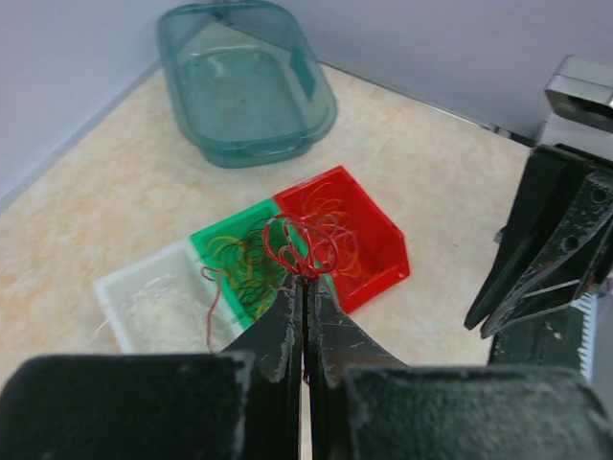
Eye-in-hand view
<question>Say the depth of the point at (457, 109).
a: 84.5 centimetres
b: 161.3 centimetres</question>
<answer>a</answer>
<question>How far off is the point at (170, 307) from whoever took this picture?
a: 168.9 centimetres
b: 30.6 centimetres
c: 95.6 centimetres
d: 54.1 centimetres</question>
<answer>d</answer>
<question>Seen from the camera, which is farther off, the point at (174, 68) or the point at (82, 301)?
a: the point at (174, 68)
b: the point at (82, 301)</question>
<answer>a</answer>
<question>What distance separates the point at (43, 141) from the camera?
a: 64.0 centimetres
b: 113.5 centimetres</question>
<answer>a</answer>
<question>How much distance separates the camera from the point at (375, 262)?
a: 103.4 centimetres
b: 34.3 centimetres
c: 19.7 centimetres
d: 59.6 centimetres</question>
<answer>d</answer>
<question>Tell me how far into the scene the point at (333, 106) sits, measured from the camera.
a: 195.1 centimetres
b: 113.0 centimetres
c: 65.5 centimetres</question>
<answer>c</answer>
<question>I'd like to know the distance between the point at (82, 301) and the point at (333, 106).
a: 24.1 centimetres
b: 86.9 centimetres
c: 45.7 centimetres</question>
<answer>c</answer>
